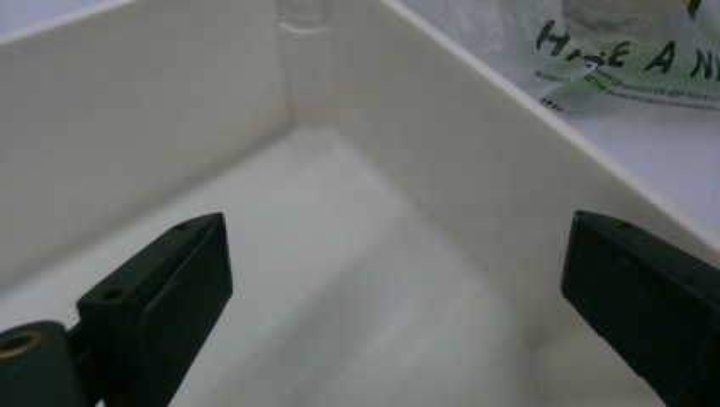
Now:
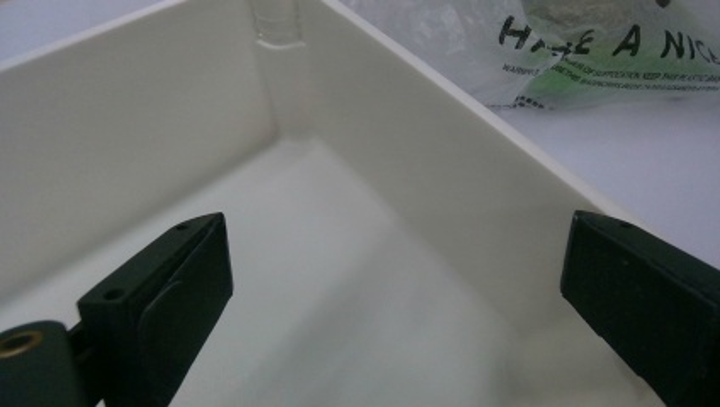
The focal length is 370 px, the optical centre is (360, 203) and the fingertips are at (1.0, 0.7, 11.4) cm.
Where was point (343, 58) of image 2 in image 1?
[373, 44]
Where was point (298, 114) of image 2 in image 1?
[315, 103]
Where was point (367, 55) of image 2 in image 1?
[401, 41]
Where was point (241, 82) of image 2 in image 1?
[260, 68]
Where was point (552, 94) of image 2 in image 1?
[574, 99]
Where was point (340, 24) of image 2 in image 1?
[374, 7]
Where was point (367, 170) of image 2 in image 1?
[385, 161]
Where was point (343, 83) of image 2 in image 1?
[370, 71]
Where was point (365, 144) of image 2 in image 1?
[387, 135]
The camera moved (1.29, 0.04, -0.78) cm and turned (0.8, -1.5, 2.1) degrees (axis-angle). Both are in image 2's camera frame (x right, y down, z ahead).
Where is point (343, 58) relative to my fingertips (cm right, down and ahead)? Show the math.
Match in image 1: (373, 44)
Lens distortion: small
With the camera's turn undone = (373, 44) rotated by (-0.8, 1.5, -2.1) degrees = (377, 49)
Parallax in x = 377 - 343 = 34 px
Pixels from centre = 377 - 360 = 17 px
Depth = (focal length * move right - pixels from centre * move ahead) / parallax = (370 * 1.29 - 17 * (-0.78)) / 34 = (477.3 - (-13.26)) / 34 = 490.56 / 34 = 14.4 cm
Right of the camera = (x - centre x) * depth / focal length = (343 - 360) * 14.4 / 370 = -0.7 cm
Down from the camera = (y - centre y) * depth / focal length = (58 - 203) * 14.4 / 370 = -5.6 cm
Offset = (right, down, depth) - fingertips = (-0.7, -5.6, 14.4) - (1.0, 0.7, 11.4) = (-1.7, -6.3, 3.0) cm
If I closed now, would that point be between the fingertips? no
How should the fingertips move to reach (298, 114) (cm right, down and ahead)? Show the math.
Match in image 1: (315, 103)
Lens distortion: small
With the camera's turn undone = (315, 103) rotated by (-0.8, 1.5, -2.1) degrees = (321, 110)
Parallax in x = 321 - 298 = 23 px
Pixels from centre = 321 - 360 = -39 px
Depth = (focal length * move right - pixels from centre * move ahead) / parallax = (370 * 1.29 - (-39) * (-0.78)) / 23 = (477.3 - 30.42) / 23 = 446.88 / 23 = 19.4 cm
Right of the camera = (x - centre x) * depth / focal length = (298 - 360) * 19.4 / 370 = -3.3 cm
Down from the camera = (y - centre y) * depth / focal length = (114 - 203) * 19.4 / 370 = -4.7 cm
Offset = (right, down, depth) - fingertips = (-3.3, -4.7, 19.4) - (1.0, 0.7, 11.4) = (-4.3, -5.4, 8.0) cm
If I closed now, would that point be between the fingertips? no
